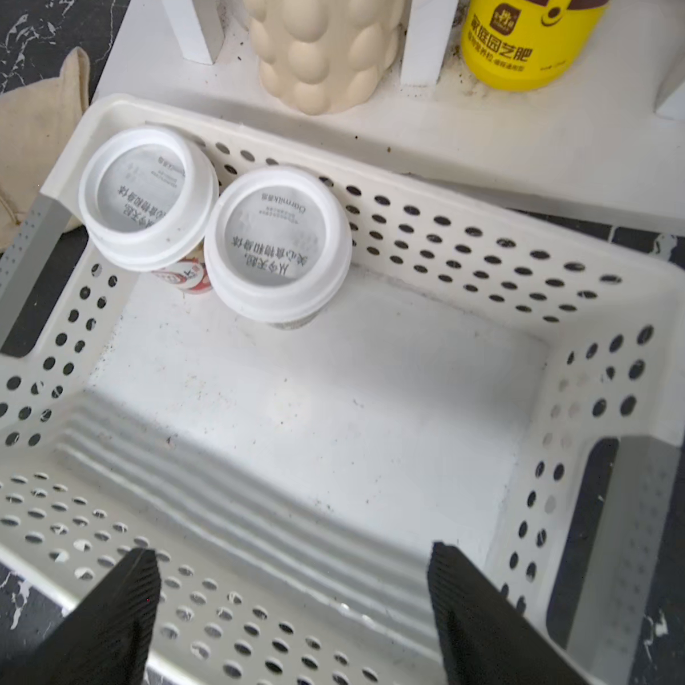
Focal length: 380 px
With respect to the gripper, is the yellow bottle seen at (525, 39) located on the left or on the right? right
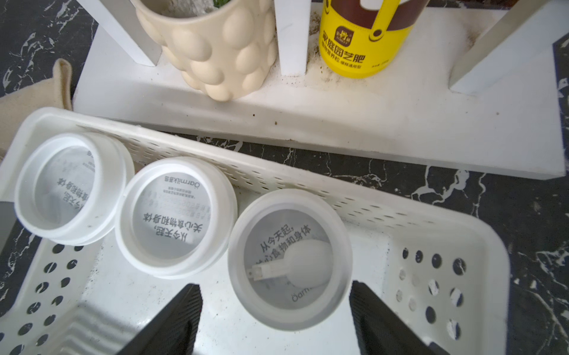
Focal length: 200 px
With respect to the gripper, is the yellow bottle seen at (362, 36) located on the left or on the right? right
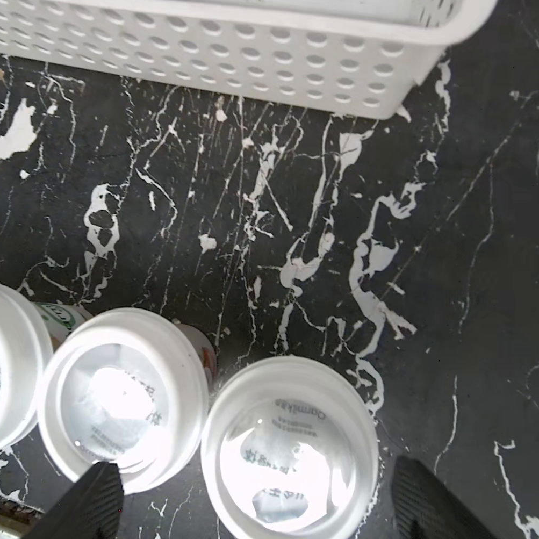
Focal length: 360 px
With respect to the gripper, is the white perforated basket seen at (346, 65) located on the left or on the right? right
